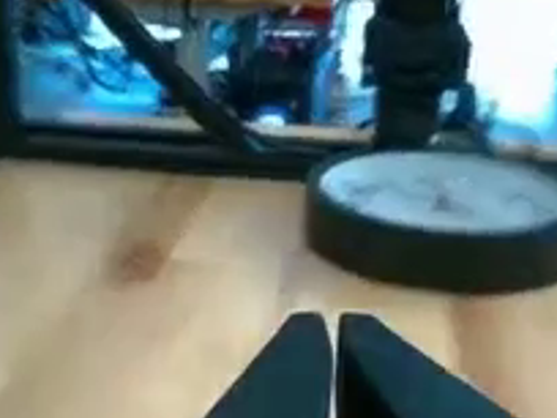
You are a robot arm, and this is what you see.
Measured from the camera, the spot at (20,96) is 0.790 m away.
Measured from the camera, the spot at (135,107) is 0.854 m away.
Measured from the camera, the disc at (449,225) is 0.555 m away.
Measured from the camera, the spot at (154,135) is 0.785 m away.
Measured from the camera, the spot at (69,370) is 0.446 m away.
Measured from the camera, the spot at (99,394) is 0.426 m away.
